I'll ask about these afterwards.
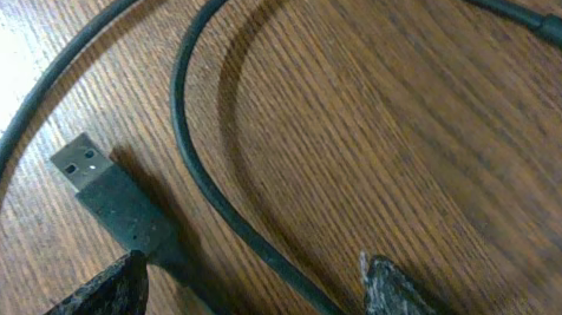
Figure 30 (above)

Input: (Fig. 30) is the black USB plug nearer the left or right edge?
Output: left
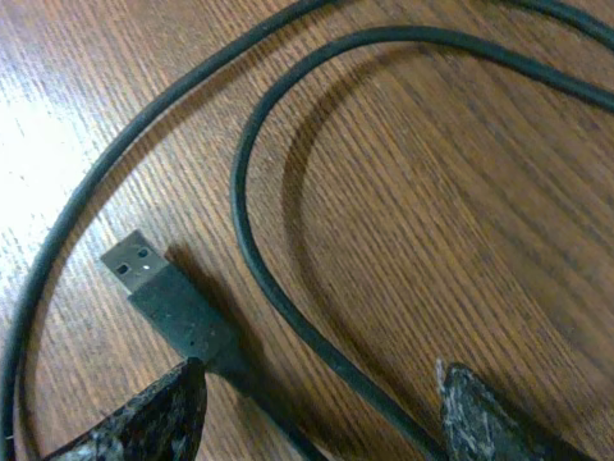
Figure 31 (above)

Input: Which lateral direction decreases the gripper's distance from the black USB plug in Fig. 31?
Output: left
